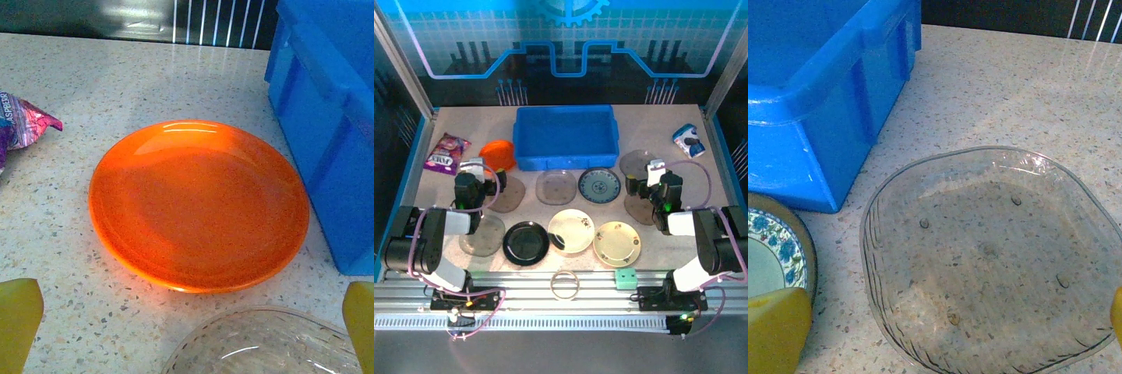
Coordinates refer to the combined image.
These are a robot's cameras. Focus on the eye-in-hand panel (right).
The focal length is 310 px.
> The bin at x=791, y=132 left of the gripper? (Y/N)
Y
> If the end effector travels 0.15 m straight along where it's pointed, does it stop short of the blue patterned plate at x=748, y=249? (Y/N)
N
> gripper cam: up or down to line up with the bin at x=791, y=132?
Up
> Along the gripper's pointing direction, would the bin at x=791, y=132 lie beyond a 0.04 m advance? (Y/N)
Y
